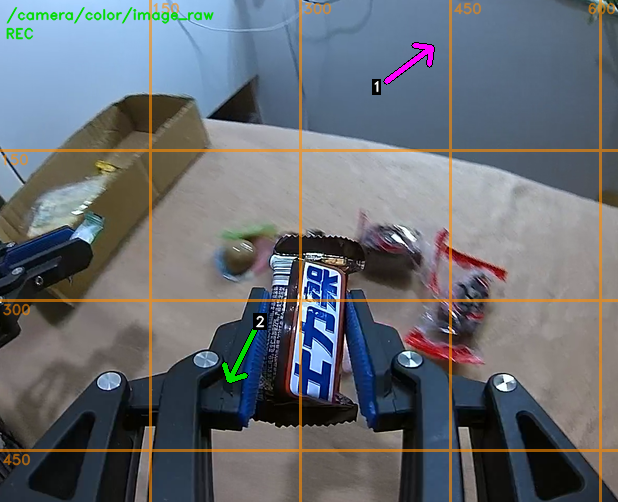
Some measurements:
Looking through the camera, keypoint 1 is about 523mm away.
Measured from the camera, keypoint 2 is 77mm away.
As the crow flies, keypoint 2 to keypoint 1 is 684mm.
